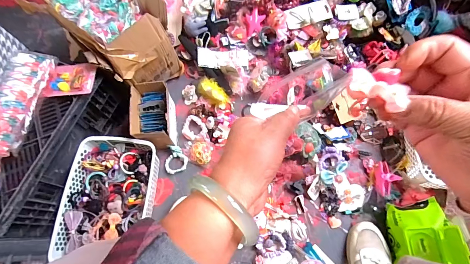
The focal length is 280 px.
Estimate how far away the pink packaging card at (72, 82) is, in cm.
64.2
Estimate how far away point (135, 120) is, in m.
0.71
